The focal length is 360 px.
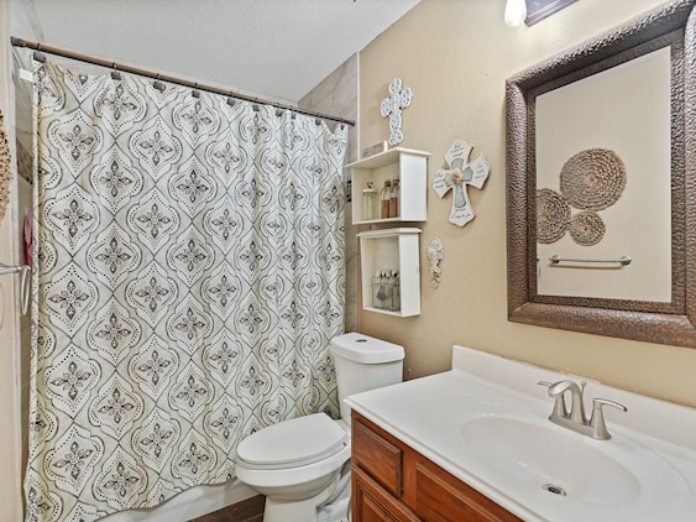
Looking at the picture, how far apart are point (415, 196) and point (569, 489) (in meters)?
1.14

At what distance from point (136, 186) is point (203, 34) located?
0.89 meters

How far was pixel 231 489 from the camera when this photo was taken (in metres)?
1.87

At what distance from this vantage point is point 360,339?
1.82 m

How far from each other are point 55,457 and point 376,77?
7.23ft

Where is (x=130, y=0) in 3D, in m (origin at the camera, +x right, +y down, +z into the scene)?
(-0.96, -1.15, 1.65)

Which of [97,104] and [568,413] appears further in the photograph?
[97,104]

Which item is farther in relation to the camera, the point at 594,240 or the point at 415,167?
the point at 415,167

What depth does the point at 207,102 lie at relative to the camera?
175 cm

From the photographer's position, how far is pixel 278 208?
192cm

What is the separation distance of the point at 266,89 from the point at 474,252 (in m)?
1.91

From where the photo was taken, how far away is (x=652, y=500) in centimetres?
68

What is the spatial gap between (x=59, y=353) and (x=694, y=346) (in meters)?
2.05

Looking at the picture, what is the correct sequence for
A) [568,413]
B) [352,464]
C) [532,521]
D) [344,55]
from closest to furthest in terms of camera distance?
1. [532,521]
2. [568,413]
3. [352,464]
4. [344,55]

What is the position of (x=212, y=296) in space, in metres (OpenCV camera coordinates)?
(-0.65, 0.17, 1.76)

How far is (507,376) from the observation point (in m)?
1.22

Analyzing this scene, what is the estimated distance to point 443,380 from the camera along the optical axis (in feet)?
4.35

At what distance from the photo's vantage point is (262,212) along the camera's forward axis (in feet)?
6.16

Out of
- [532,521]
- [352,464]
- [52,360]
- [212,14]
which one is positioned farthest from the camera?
[212,14]

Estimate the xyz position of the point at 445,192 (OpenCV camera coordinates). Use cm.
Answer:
(41, -29, 149)

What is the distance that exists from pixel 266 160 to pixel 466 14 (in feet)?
3.62

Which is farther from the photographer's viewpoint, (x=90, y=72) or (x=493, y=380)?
(x=90, y=72)

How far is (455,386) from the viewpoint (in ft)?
4.15
